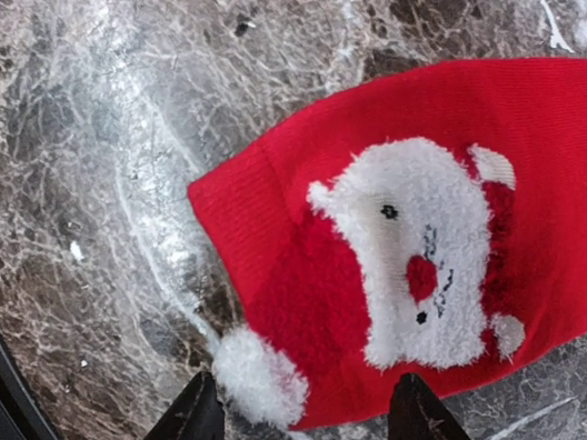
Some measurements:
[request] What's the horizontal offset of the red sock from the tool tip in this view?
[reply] right 30 millimeters
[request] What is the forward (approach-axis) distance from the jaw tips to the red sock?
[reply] 21 millimeters
